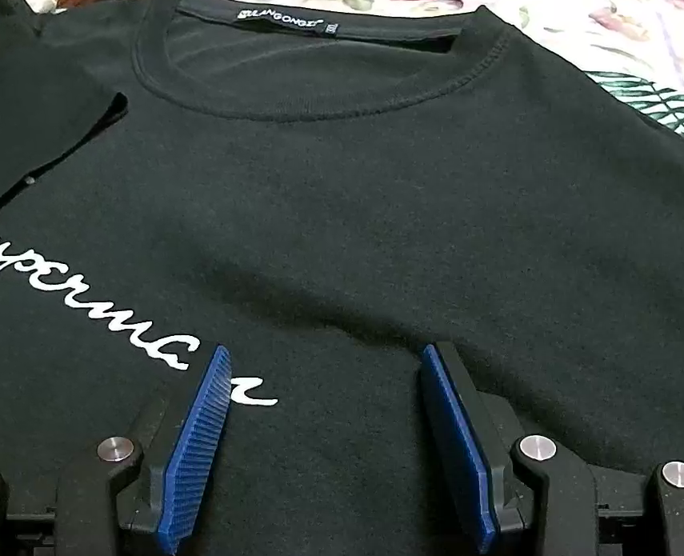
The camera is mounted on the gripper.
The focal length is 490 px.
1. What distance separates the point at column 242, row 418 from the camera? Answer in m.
0.114 m
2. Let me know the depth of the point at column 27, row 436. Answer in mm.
110 mm
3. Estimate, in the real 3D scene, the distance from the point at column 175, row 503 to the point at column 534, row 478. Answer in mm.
54 mm
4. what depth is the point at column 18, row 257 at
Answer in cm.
15.2 cm
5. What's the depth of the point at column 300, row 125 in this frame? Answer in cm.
18.4 cm
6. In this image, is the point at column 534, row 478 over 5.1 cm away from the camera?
yes
